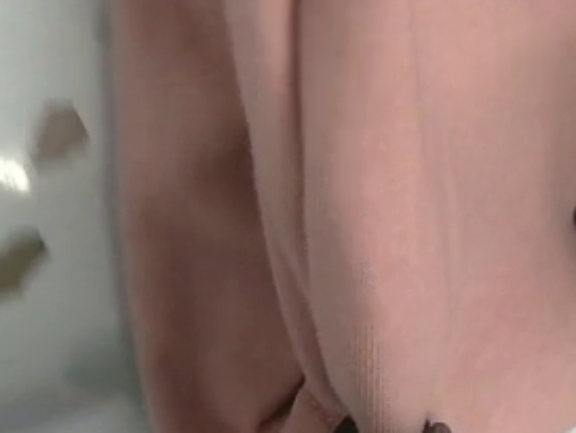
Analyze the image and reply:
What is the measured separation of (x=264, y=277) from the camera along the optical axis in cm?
15.9

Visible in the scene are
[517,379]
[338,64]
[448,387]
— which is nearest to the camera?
[338,64]

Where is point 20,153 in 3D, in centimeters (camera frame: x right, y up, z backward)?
(-4.1, 1.0, -14.1)

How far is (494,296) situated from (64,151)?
0.106 metres

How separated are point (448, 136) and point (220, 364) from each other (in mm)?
68

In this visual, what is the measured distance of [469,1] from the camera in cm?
17.4

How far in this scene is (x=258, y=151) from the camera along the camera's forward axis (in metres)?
0.134

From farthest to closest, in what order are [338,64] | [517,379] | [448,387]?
[517,379] > [448,387] > [338,64]

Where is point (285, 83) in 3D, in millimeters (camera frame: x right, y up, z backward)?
(0, 20, -132)

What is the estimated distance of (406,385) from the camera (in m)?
0.131

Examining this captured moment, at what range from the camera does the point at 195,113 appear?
14.8 cm

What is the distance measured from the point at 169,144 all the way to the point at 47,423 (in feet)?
0.183

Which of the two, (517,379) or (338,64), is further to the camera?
(517,379)

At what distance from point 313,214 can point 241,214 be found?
28mm

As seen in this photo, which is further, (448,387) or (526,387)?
(526,387)

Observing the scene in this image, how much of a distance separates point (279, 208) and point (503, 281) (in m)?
0.086

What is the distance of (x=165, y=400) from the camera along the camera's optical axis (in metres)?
0.159

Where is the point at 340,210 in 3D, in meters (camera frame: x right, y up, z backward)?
(0.008, 0.001, -0.130)

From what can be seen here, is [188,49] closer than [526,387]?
Yes

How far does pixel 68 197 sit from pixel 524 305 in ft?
0.380

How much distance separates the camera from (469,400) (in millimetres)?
197

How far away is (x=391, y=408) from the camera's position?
0.128 meters

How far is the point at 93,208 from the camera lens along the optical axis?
15.1 centimetres
